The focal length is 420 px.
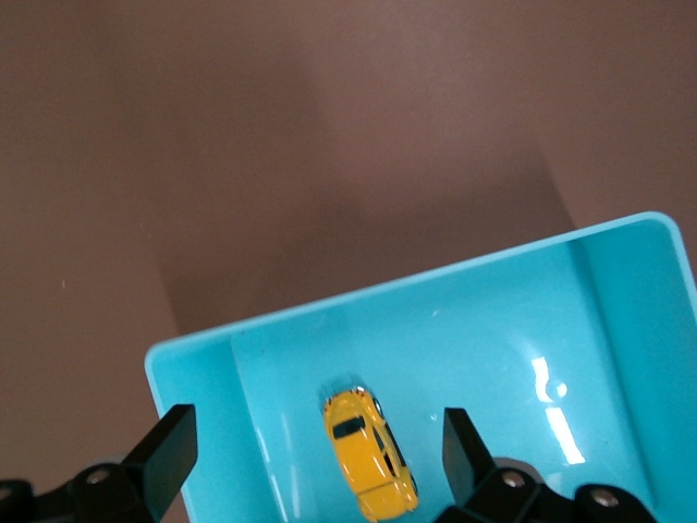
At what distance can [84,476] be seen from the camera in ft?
0.341

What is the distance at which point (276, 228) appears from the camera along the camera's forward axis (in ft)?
1.162

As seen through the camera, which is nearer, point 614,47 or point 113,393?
point 614,47

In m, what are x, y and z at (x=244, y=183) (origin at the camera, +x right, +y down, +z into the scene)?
(-0.090, -0.067, 0.357)

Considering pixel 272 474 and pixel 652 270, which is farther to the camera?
pixel 272 474

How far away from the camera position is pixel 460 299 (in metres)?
0.334

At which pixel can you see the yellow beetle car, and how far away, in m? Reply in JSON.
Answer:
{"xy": [373, 454], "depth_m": 0.315}

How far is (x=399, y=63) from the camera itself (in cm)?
33.5

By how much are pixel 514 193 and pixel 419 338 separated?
0.445ft

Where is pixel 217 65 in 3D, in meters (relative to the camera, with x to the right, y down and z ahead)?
(-0.114, -0.168, 0.357)

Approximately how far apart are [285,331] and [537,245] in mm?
207

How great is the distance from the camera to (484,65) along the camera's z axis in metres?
0.326

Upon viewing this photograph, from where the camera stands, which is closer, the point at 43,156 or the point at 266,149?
the point at 266,149

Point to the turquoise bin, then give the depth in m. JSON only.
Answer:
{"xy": [491, 327], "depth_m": 0.331}

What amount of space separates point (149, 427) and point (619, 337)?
1.301 ft

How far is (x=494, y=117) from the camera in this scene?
12.83 inches

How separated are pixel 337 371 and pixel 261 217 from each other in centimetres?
14.3

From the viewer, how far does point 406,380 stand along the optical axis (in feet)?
1.125

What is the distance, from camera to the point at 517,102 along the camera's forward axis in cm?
32.3
